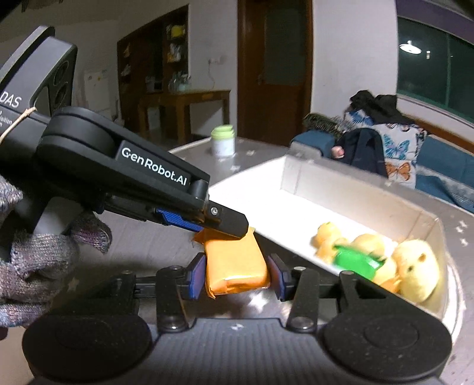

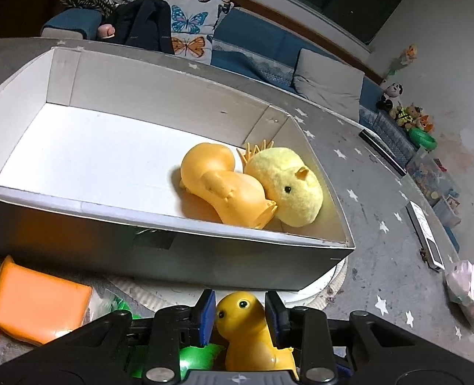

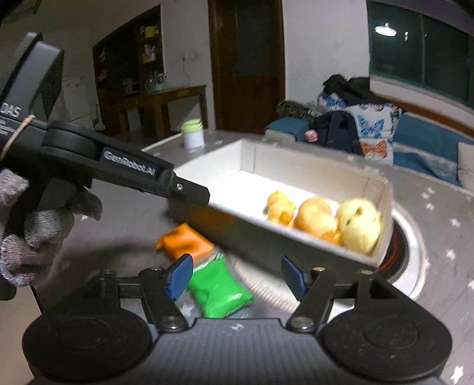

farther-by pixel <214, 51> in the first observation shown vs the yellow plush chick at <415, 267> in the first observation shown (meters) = 2.011
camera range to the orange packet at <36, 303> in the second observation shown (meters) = 0.108
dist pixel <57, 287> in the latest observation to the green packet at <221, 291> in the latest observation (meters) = 0.233
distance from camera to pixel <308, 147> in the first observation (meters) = 1.203
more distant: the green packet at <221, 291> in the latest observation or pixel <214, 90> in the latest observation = pixel <214, 90> in the latest observation
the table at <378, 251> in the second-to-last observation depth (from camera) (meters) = 0.324
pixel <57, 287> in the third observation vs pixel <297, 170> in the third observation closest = pixel <57, 287> in the third observation
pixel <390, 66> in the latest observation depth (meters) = 1.606
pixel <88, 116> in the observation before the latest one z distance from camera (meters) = 0.252
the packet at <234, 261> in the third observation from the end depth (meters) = 0.131
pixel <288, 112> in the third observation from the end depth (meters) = 2.173
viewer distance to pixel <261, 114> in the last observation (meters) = 2.301
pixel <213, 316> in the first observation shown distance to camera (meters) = 0.194
